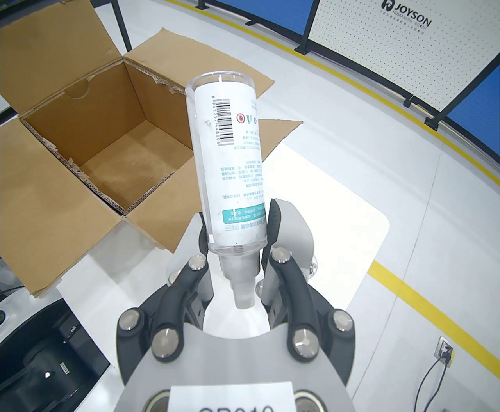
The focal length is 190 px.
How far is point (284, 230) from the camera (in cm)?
9.6
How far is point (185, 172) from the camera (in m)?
0.241
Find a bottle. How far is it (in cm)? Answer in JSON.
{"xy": [219, 99], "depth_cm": 9.3}
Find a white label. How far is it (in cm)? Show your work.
Location: (226, 113)
Endpoints: (223, 81), (241, 244)
Apparent size = sqrt((241 - 223)^2 + (244 - 81)^2) = 164 px
Real size ≈ 8.4 cm
Depth = focal length * real size / apparent size = 190 * 8.4 / 164 = 9.7 cm
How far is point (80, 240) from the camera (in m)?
0.205
